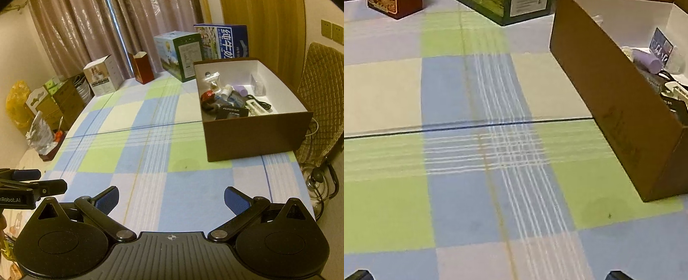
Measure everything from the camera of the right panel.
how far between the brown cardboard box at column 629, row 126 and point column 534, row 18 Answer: 39.0cm
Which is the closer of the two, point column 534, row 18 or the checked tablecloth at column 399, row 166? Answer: The checked tablecloth at column 399, row 166
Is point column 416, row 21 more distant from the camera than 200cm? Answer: No
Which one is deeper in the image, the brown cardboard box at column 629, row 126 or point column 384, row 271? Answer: The brown cardboard box at column 629, row 126
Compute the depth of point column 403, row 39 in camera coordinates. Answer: 62.9cm
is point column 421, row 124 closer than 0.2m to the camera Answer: No
